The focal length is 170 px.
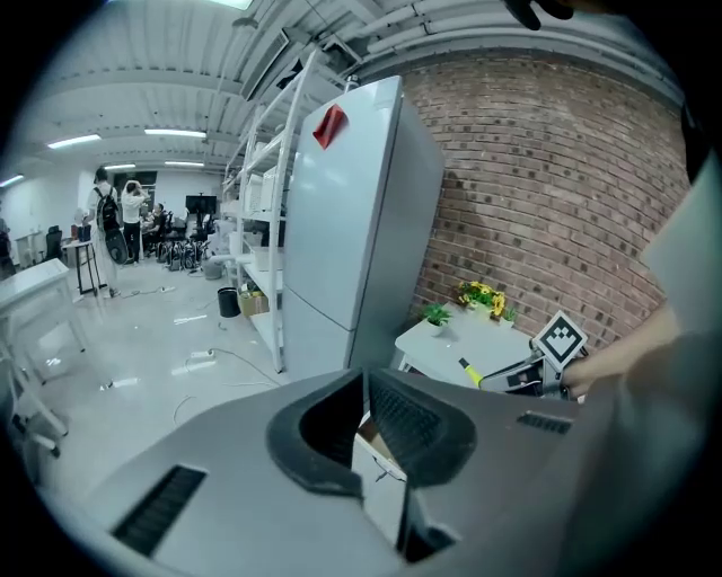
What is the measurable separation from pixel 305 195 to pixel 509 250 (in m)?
0.947

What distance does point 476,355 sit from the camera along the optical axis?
17.31 inches

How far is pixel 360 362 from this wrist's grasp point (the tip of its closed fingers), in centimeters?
67.8

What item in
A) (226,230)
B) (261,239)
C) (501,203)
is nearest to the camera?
(501,203)

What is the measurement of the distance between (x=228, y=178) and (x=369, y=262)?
3.188 m

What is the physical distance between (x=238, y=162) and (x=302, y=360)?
9.610 ft

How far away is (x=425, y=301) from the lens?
38.52 inches

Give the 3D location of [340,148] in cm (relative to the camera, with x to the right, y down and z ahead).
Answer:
(-7.0, -45.8, 46.0)

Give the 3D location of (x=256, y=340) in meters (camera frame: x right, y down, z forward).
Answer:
(-0.890, 0.451, 1.278)

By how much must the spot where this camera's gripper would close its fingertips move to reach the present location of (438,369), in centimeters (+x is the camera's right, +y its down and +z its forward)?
(18.0, 14.6, 26.3)

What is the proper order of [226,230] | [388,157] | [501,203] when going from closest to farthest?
1. [388,157]
2. [501,203]
3. [226,230]

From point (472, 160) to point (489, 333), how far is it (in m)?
0.857

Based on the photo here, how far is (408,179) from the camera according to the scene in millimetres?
519

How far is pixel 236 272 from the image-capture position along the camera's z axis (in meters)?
1.636

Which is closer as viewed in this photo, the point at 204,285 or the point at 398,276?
the point at 398,276

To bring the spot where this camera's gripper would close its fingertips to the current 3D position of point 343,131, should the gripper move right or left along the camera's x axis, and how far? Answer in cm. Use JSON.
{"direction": "left", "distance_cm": 6.7}

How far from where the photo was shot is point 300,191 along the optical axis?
2.060ft

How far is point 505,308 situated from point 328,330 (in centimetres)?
84.3

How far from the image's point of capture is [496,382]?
0.222m

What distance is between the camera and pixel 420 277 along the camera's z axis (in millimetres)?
985

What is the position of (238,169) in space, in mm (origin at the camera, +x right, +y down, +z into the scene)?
(-1854, -1794, 1922)

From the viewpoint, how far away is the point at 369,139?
0.392 metres

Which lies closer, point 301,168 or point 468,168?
point 301,168

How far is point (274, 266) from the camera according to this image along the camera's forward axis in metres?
0.814

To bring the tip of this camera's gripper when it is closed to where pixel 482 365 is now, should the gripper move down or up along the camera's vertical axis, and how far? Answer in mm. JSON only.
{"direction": "down", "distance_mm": 168}

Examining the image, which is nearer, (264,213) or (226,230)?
(264,213)

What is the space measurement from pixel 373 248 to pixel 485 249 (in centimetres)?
62.1
